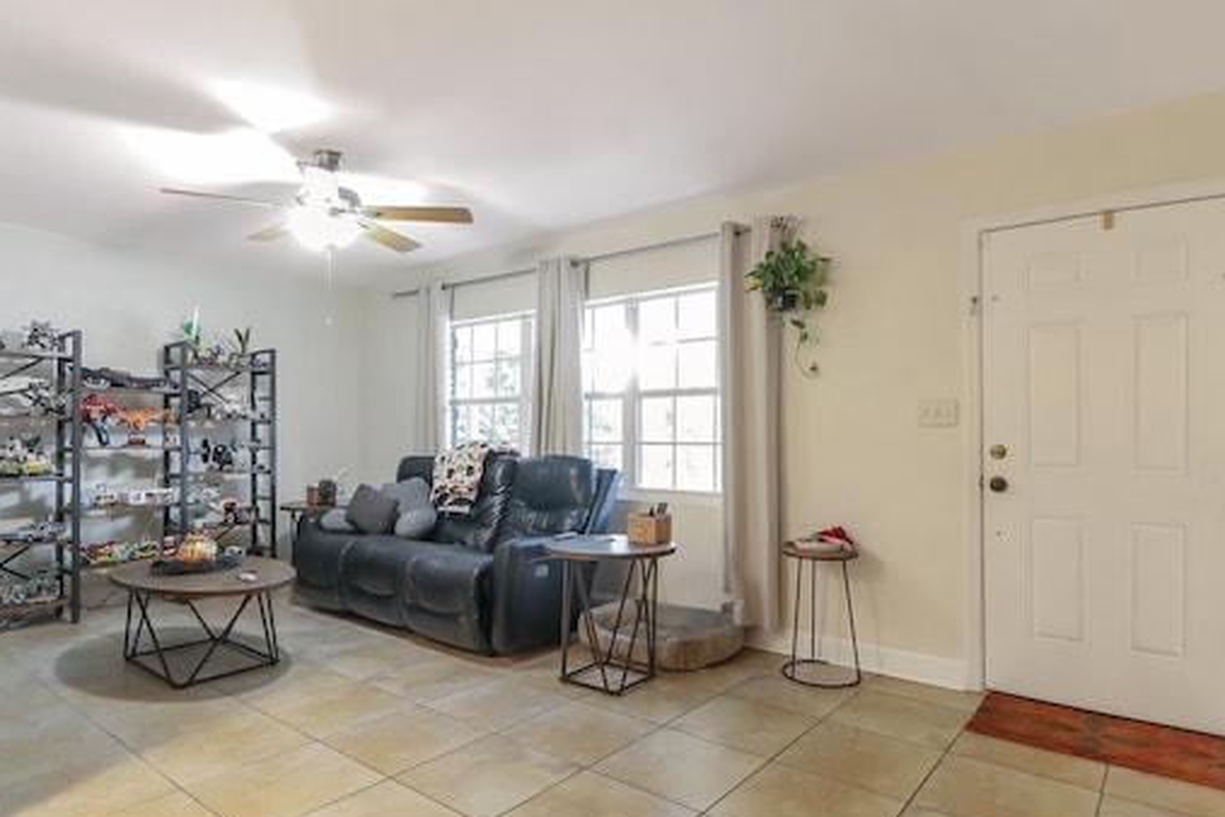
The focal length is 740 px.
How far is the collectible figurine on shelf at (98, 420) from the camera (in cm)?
474.6
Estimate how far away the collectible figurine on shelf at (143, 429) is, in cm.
488.3
